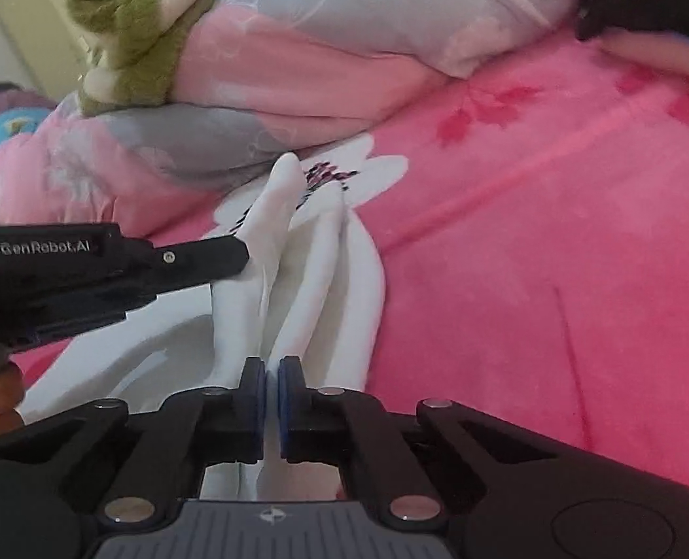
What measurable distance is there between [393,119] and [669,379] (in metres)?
0.43

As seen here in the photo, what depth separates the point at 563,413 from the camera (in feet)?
0.48

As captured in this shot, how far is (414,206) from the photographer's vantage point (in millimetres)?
331

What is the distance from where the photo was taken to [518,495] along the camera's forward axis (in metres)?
0.06

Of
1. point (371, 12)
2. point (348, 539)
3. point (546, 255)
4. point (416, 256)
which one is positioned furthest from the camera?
point (371, 12)

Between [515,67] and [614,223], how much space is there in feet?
1.10

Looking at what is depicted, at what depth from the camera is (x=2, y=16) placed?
1770mm

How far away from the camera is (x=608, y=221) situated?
214 mm

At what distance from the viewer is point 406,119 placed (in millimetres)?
491

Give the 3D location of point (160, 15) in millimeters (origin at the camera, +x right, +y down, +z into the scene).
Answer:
(-193, -288, 448)

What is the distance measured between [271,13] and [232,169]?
19.1 centimetres

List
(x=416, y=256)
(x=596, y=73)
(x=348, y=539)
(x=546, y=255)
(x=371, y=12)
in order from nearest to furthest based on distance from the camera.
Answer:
(x=348, y=539)
(x=546, y=255)
(x=416, y=256)
(x=596, y=73)
(x=371, y=12)

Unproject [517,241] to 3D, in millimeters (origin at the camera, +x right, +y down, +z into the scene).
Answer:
(88, -18, 238)

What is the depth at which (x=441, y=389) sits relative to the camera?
18.2 centimetres

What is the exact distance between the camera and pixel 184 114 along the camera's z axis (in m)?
0.51

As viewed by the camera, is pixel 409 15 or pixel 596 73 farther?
pixel 409 15

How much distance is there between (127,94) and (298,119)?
21.3cm

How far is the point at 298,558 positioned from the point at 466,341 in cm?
15.6

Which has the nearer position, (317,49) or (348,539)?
(348,539)

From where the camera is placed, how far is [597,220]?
21.9cm

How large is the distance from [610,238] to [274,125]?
1.281 ft

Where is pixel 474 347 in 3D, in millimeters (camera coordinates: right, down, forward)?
(53, 27, 192)

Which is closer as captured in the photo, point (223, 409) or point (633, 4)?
point (223, 409)
